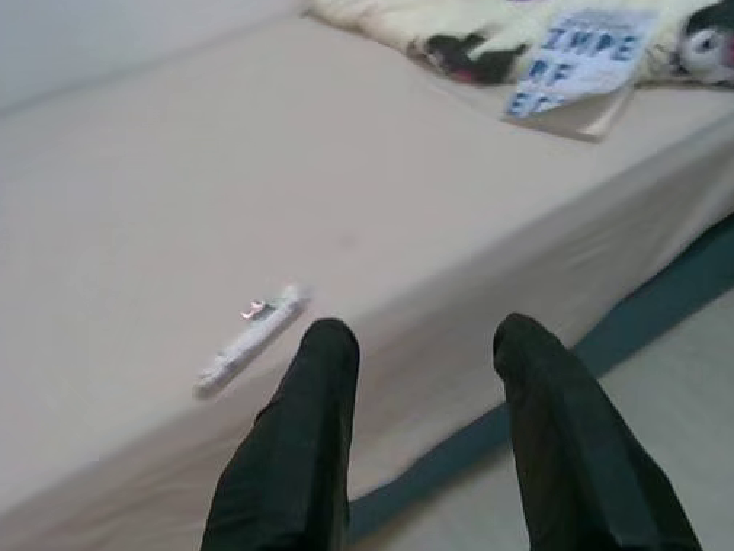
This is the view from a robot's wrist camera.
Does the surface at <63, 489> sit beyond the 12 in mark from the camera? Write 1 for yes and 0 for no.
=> 1
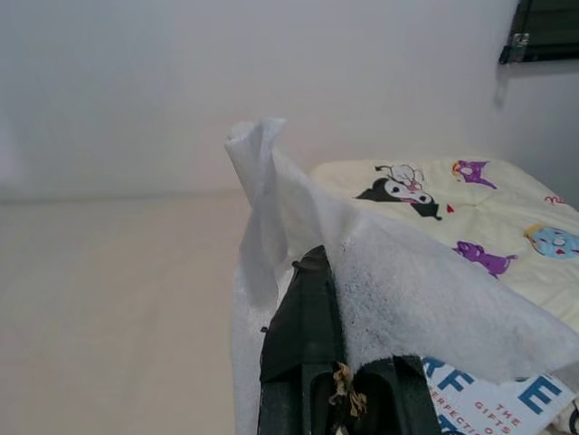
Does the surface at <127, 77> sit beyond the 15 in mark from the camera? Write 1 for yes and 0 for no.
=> 1
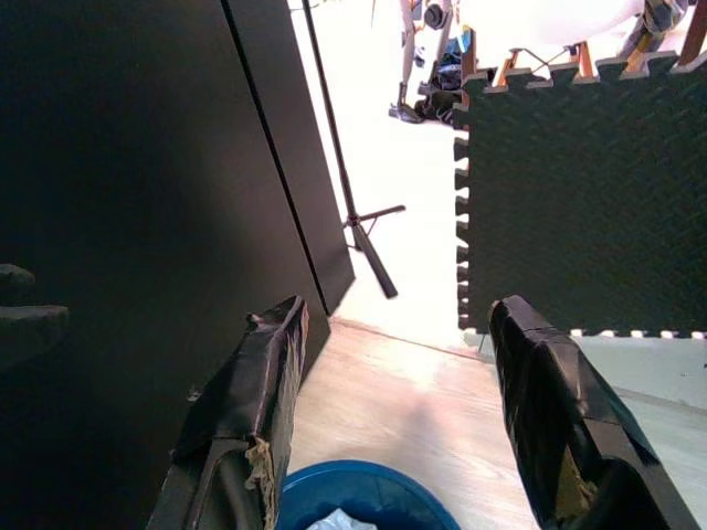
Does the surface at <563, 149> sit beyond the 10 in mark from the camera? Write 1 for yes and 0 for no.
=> 1
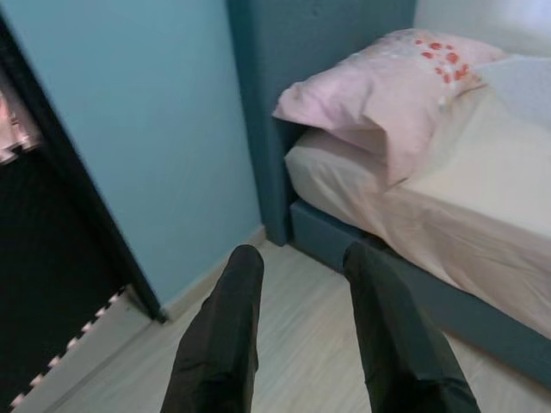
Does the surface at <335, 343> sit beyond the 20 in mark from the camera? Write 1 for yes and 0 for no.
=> 1
